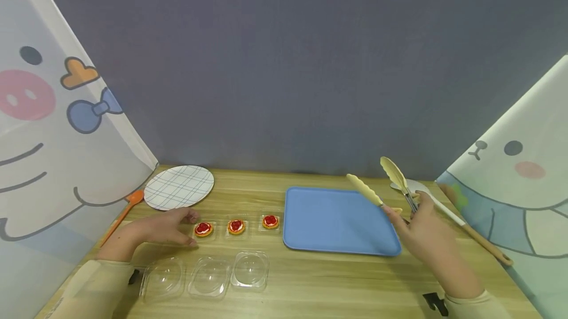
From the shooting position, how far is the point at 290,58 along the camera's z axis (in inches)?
30.05

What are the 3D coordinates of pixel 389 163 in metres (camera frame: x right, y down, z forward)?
(0.245, 0.011, 0.474)

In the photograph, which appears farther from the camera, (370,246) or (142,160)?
(142,160)

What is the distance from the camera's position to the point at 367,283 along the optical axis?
0.443 metres

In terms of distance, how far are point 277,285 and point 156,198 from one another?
42.8 centimetres

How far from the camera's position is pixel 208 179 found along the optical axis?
65.6 cm

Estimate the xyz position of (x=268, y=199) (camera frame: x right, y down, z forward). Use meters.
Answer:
(-0.052, 0.137, 0.614)

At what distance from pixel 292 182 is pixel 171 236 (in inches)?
15.17

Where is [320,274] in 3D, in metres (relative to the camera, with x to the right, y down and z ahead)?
(0.079, 0.289, 0.452)

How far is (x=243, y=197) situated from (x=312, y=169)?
0.289 meters

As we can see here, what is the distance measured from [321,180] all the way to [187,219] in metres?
0.439

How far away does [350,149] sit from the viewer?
822mm

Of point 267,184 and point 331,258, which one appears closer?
point 331,258

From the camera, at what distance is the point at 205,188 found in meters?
0.623

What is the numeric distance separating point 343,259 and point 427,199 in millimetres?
241

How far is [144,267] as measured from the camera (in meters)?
0.430

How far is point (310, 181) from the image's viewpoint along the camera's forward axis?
703mm

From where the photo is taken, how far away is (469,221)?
608 mm

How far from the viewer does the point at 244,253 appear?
0.469 meters

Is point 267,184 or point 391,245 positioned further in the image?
point 267,184

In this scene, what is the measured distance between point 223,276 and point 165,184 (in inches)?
14.48
